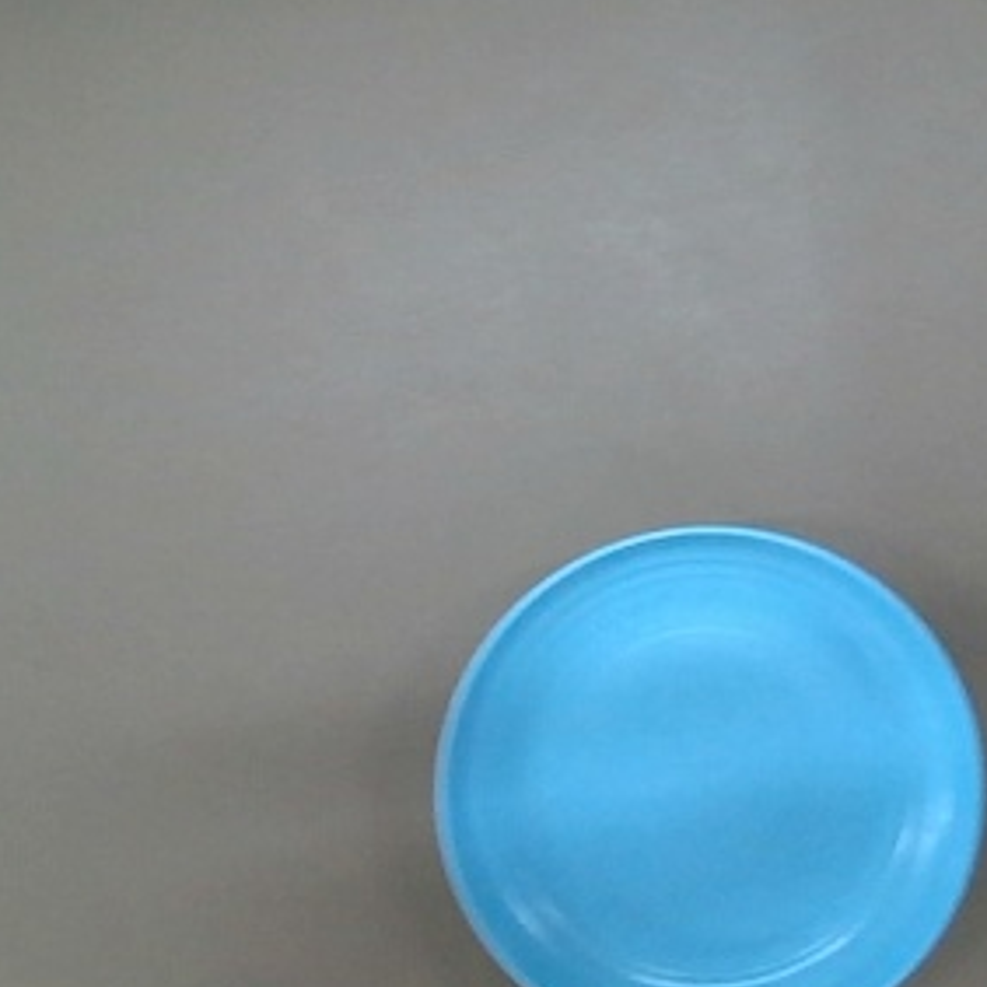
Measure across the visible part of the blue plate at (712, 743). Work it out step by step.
Physical span ≈ 19.8 cm
Edges: (439, 792), (981, 792)
Apparent span = 981 - 439 = 542 px
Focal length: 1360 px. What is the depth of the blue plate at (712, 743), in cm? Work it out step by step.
Distance from the camera = focal length × physical span / apparent span = 1360 × 19.8 / 542 = 49.7 cm
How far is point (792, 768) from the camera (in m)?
0.509
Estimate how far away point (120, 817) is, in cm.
52.3
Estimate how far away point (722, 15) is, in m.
0.494
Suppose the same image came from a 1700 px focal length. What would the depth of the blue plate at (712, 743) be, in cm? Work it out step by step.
Distance from the camera = focal length × physical span / apparent span = 1700 × 19.8 / 542 = 62.1 cm
